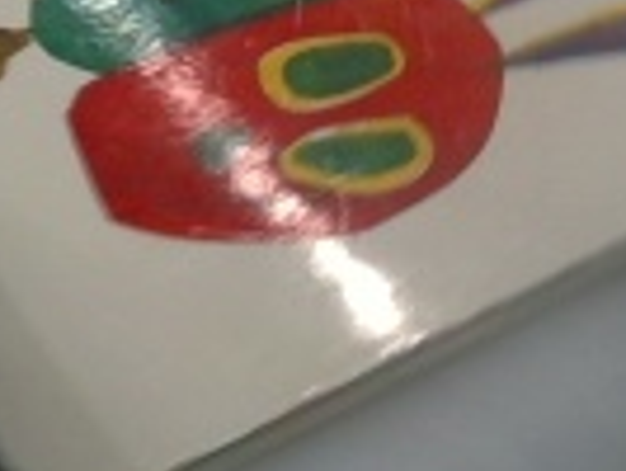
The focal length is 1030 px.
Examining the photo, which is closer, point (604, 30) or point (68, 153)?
point (68, 153)

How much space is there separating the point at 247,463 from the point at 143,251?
0.091ft

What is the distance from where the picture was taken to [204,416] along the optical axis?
0.113 meters

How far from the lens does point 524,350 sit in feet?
0.401

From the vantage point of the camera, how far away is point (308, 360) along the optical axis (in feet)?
0.377

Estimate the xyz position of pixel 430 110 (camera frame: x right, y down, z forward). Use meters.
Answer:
(0.014, -0.015, 0.125)

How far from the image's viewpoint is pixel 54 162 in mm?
106

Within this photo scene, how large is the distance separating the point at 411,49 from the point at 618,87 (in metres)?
0.026

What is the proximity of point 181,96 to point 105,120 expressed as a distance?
0.052 ft

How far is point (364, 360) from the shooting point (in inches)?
4.52

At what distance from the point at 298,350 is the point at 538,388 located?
0.029 m

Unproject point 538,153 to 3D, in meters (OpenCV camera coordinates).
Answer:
(0.027, -0.010, 0.123)

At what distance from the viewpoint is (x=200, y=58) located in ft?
0.420

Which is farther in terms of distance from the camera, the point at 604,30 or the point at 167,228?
the point at 604,30

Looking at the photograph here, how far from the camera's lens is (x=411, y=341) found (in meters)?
0.116

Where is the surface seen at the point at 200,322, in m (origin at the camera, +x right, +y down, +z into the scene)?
(-0.013, 0.010, 0.116)

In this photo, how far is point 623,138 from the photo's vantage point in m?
0.124

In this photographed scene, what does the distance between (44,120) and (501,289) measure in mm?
54

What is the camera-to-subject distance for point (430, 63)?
12.7 cm

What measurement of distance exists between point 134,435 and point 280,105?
43 millimetres
